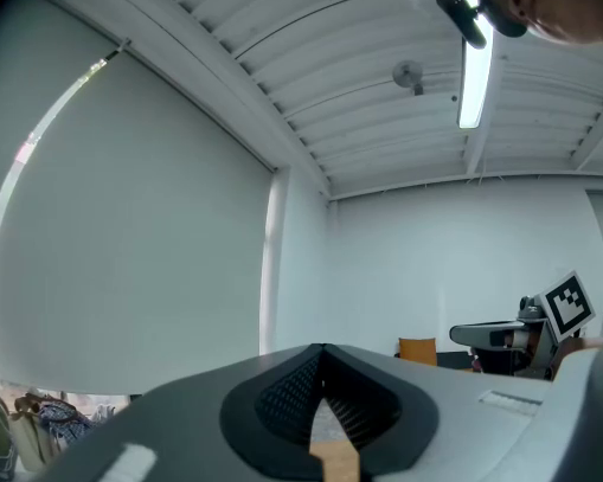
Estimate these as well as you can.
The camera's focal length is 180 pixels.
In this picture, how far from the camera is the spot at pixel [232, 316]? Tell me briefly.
It's 1.20 m away.
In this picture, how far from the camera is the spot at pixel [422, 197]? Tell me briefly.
It's 2.07 m away.
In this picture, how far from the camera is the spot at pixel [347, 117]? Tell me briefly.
It's 1.61 m away.
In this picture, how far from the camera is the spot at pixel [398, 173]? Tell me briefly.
It's 2.17 m away.
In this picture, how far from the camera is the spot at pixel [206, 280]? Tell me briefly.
It's 1.10 m away.
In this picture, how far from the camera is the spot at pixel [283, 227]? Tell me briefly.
It's 1.63 m away.
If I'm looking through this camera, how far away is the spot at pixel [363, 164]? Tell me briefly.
It's 2.17 m away.
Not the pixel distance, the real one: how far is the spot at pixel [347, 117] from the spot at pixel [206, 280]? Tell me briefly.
1.92 m or so.
